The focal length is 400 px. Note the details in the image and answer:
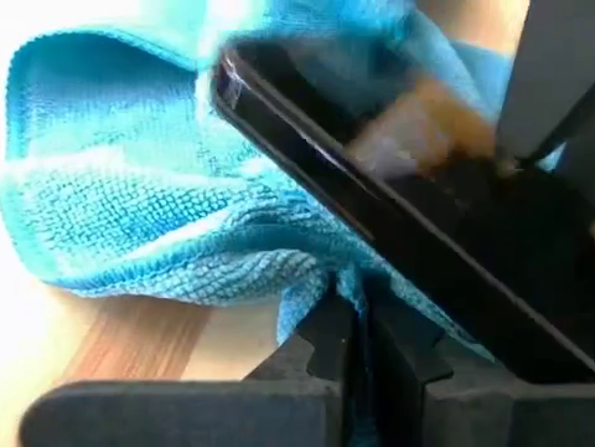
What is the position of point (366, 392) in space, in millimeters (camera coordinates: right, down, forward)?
(15, 36, 84)

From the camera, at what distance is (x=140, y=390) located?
0.036 m

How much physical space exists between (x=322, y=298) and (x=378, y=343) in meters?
0.018

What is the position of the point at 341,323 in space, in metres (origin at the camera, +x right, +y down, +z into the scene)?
(0.009, 0.019, 0.077)

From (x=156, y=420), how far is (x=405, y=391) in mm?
42

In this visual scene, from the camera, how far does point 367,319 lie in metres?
0.087

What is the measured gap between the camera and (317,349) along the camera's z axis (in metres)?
0.067

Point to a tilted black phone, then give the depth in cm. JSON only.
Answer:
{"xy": [415, 248], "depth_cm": 8.1}

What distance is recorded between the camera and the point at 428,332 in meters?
0.073

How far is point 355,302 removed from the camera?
3.49 inches

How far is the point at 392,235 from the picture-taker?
0.081m

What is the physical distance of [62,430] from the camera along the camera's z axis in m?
0.037

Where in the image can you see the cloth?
[130, 211]

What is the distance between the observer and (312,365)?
2.44 inches

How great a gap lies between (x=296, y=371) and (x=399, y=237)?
35 mm

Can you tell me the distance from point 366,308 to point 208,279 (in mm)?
39

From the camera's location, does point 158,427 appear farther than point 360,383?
No

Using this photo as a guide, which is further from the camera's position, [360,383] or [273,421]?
[360,383]
